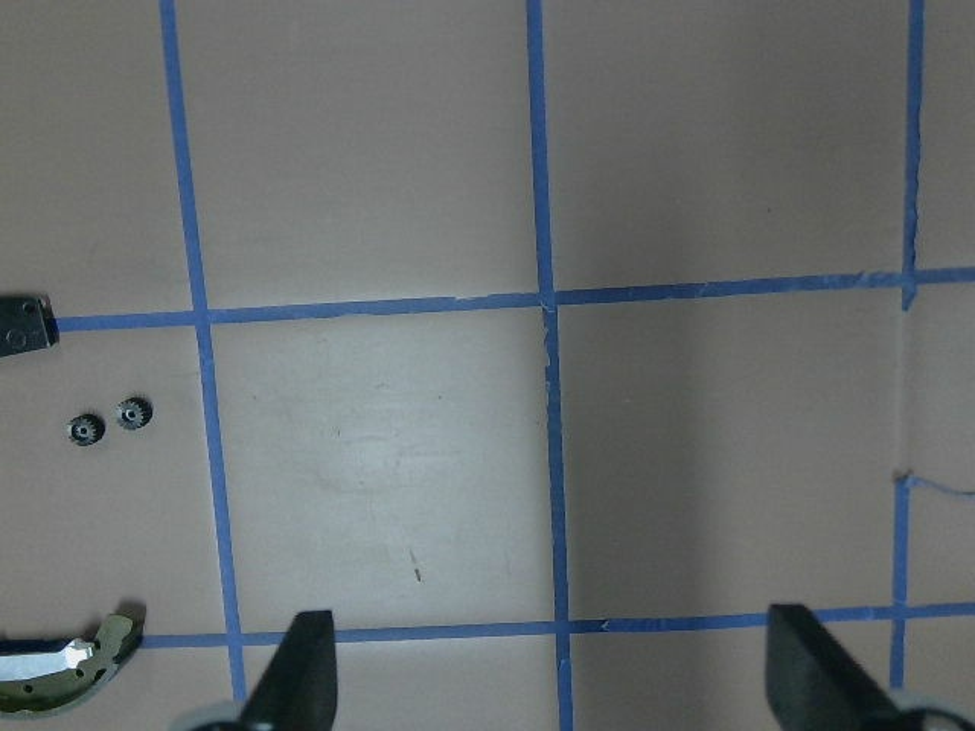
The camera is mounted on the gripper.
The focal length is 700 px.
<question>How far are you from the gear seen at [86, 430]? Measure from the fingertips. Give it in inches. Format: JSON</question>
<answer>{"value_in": 17.6}</answer>
